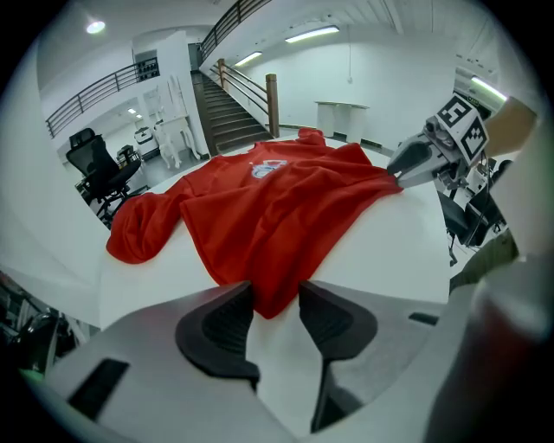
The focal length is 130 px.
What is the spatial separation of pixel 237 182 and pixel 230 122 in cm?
284.0

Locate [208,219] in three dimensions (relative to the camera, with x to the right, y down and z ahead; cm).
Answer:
(-8.8, 0.1, 16.0)

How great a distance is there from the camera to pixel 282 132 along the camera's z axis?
9.331 ft

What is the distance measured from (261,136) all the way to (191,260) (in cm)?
288.0

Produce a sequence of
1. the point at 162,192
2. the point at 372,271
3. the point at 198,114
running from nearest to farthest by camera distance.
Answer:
the point at 372,271 < the point at 162,192 < the point at 198,114

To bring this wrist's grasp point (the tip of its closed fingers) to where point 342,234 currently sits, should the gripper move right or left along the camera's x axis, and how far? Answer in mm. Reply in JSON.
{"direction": "right", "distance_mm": 72}

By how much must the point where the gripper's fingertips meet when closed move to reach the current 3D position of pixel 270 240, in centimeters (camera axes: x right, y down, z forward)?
(-1.3, -3.0, 2.6)

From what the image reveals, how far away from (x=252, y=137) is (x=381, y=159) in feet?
8.34

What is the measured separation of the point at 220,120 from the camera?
221.0cm

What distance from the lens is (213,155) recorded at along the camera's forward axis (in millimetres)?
1884

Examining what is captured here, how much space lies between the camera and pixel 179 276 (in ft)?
0.41

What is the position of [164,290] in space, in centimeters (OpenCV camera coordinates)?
(-12.6, 8.2, 11.1)

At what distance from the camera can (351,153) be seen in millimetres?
260

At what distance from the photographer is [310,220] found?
0.486 ft

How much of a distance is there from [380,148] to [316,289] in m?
3.26

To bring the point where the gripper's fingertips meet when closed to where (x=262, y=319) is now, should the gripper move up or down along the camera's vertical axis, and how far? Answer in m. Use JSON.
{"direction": "down", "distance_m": 0.033}

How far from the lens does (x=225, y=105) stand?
2.39 metres

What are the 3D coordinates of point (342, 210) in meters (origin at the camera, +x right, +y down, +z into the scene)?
(0.091, -0.011, 0.165)

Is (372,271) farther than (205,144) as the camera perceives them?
No

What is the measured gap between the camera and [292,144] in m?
0.35

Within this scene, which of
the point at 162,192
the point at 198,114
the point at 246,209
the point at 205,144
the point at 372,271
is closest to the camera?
the point at 372,271

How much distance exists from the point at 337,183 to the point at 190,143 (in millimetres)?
2405

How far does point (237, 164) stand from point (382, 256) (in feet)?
1.09

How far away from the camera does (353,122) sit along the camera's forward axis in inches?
72.37

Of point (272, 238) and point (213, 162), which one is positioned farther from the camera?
point (213, 162)

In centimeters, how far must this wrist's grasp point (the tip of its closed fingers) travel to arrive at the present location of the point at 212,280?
7.5

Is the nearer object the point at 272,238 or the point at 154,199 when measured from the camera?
the point at 272,238
